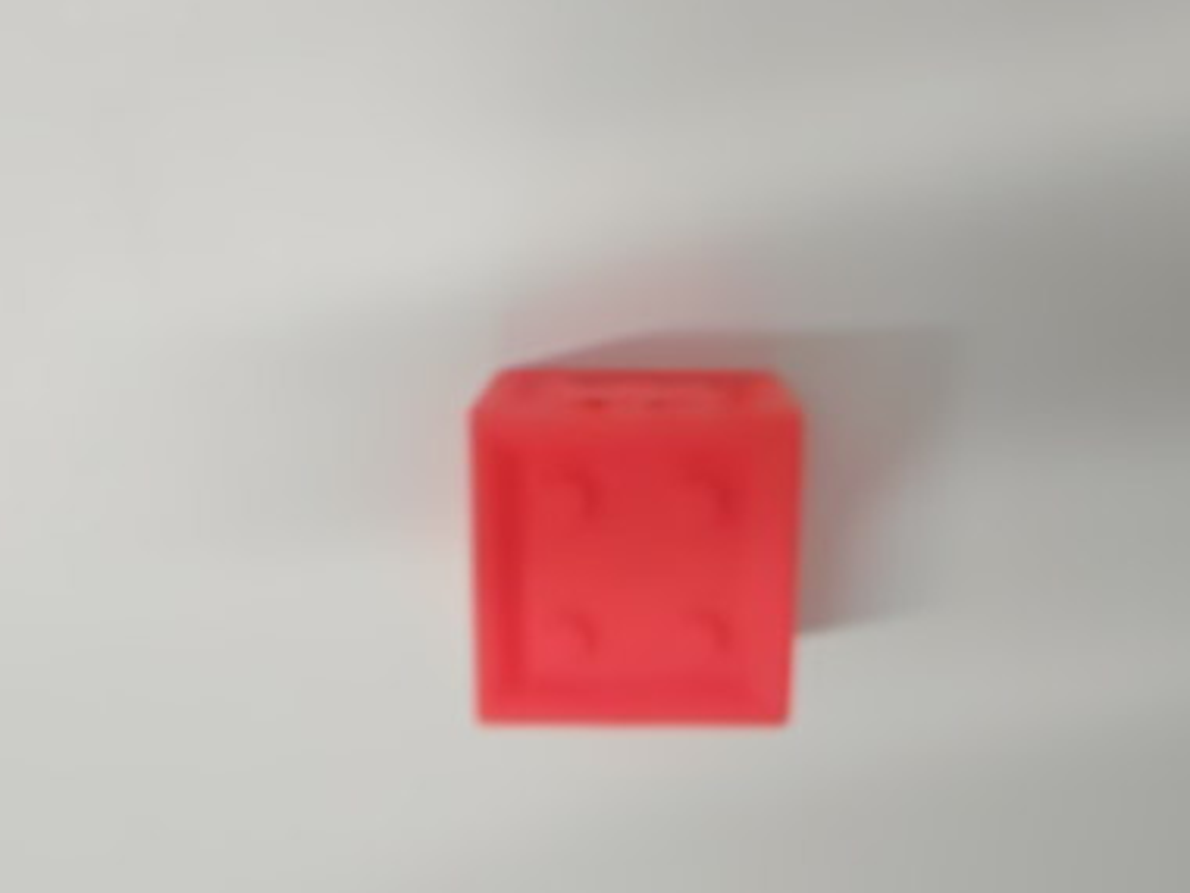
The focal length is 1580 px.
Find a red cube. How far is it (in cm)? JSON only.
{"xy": [640, 493], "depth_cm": 25.7}
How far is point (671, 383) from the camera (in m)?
0.285
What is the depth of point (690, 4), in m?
0.283
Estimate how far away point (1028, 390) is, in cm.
30.2
